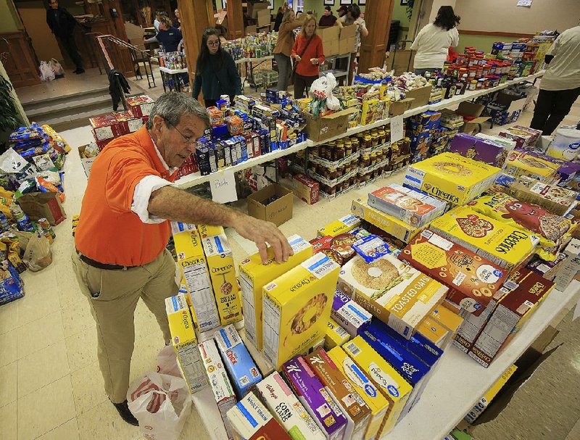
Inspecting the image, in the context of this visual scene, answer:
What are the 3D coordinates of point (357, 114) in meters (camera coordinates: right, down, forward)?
(0.84, -1.32, 3.83)

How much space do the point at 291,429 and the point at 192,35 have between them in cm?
561

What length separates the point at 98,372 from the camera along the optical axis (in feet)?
7.54

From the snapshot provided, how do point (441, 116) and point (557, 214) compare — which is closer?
point (557, 214)

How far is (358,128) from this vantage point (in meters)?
3.90

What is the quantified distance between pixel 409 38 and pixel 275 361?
14.5m

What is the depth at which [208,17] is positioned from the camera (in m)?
4.88

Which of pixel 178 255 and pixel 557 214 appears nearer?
pixel 178 255

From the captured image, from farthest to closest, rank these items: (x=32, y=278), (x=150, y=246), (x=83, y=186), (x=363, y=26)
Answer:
(x=363, y=26) → (x=83, y=186) → (x=32, y=278) → (x=150, y=246)

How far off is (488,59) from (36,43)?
12.2 meters

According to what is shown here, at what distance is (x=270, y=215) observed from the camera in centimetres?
351

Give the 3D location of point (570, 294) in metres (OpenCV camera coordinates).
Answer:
(1.61, 0.43, 1.77)

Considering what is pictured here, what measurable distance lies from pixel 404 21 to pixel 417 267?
1431 centimetres

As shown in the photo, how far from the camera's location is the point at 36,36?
9.34 m

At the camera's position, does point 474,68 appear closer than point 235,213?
No

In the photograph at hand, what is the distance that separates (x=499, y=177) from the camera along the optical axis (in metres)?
2.15

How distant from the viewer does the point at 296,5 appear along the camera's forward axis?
14406mm

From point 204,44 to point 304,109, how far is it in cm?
167

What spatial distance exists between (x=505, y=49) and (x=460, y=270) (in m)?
6.91

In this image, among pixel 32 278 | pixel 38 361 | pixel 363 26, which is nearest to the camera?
pixel 38 361

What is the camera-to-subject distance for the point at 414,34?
12125mm

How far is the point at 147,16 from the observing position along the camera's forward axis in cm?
1300

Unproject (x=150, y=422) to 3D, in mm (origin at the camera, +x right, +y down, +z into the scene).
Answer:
(-798, 1156, 1753)
